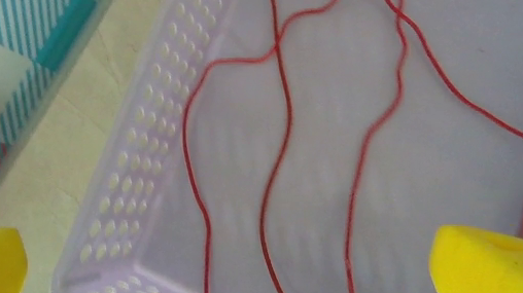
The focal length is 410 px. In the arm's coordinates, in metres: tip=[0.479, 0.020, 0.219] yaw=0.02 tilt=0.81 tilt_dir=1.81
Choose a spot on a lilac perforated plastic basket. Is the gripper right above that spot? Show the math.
Lilac perforated plastic basket: at (148, 146)
Spot straight below the gripper: (292, 238)
Gap right in the image ≈ -0.089 m
Gap up in the image ≈ 0.060 m
Image right, in the arm's axes = (cos(yaw), sin(yaw)) = (cos(0.02), sin(0.02)) = (1.000, 0.020)
Image up, in the arm's axes = (-sin(yaw), cos(yaw)) = (-0.020, 1.000)
Move = gap right × image right + gap up × image up = -0.089 × (1.000, 0.020) + 0.060 × (-0.020, 1.000) = (-0.090, 0.058) m
Goal = tip + move = (0.479, 0.020) + (-0.090, 0.058) = (0.389, 0.078) m
Length of the move = √((-0.090)² + 0.058²) = 0.107 m
Lined up (within 0.02 m)? 0.107 ≥ 0.02, so no
